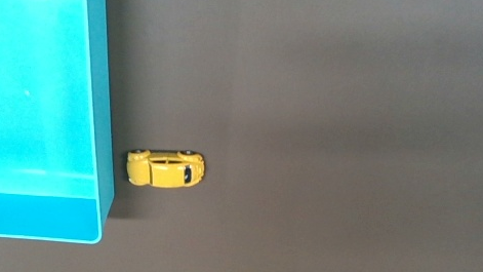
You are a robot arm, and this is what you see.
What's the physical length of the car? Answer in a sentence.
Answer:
The length of the car is about 4.2 inches.
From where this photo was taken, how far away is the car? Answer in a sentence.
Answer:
The range from the camera to the car is 20.6 inches.
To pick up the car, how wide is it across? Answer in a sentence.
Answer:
The car is roughly 2.0 inches across.
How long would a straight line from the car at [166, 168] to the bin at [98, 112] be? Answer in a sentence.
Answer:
From the car to the bin it is 4.8 inches.
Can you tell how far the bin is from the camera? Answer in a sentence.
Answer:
The bin has a depth from the camera of 17.4 inches.
